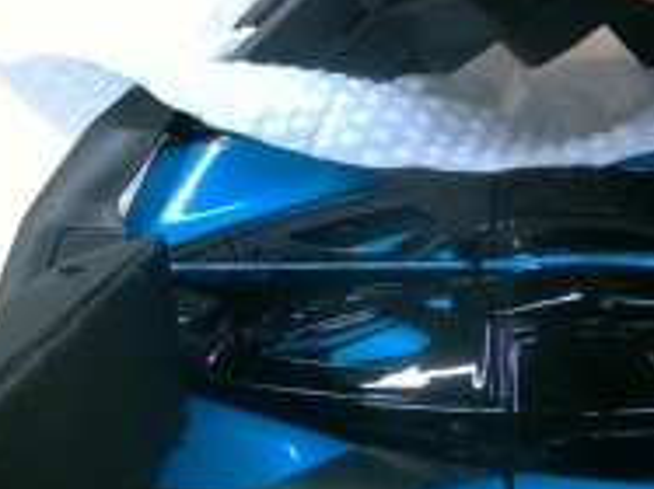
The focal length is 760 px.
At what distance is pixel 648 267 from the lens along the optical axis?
0.085 meters

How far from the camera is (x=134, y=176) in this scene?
10.6 cm

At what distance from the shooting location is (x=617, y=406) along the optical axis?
8.4 cm

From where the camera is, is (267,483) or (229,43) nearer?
(267,483)

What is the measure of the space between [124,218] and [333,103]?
0.103 ft

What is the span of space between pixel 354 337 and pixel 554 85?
5.2cm

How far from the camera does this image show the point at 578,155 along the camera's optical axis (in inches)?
3.78

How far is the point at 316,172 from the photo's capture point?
10.6 centimetres

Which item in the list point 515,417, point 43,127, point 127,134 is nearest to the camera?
point 515,417

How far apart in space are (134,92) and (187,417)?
5.0 cm

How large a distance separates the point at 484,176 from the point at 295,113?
0.027m

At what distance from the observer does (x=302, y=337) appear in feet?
0.295

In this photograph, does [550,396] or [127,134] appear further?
[127,134]

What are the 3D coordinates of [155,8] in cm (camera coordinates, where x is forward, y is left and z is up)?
(18.2, 3.8, 5.4)

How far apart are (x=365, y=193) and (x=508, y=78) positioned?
3.3 centimetres

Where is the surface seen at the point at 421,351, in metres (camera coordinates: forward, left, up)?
(0.086, -0.011, -0.012)

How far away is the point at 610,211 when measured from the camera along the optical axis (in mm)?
90

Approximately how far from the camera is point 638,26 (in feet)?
0.320

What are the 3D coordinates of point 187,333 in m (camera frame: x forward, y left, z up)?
(0.093, 0.016, -0.010)

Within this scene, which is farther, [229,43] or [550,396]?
[229,43]

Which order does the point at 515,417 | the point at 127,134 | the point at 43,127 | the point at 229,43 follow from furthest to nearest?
the point at 43,127 > the point at 229,43 > the point at 127,134 > the point at 515,417

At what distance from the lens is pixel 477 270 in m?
0.089
